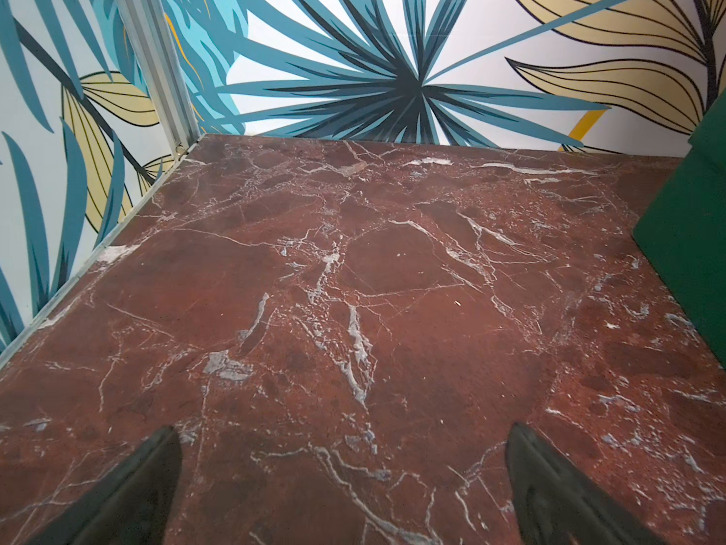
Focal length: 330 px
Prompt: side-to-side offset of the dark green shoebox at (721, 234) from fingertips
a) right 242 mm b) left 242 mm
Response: a

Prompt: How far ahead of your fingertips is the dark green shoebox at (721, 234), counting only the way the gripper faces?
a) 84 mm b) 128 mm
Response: b

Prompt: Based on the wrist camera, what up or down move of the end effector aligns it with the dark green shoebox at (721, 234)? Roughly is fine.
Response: Up 3 mm.

